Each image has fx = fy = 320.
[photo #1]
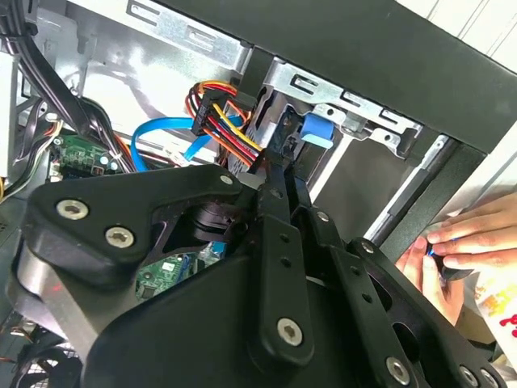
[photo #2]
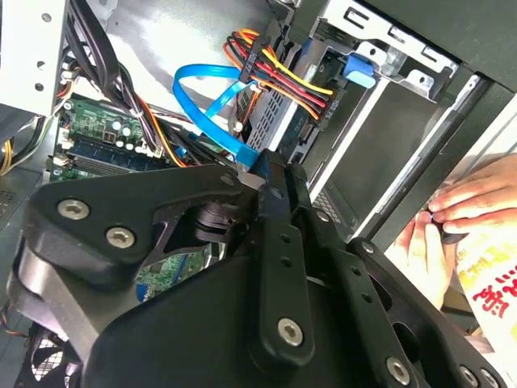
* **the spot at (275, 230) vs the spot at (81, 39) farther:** The spot at (81, 39)
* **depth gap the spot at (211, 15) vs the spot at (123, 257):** 8.4 inches
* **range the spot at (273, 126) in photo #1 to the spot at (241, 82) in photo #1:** 1.6 inches
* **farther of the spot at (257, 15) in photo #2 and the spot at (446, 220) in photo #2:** The spot at (446, 220) in photo #2
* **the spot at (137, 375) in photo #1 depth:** 2.0 inches
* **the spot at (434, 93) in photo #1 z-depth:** 5.7 inches
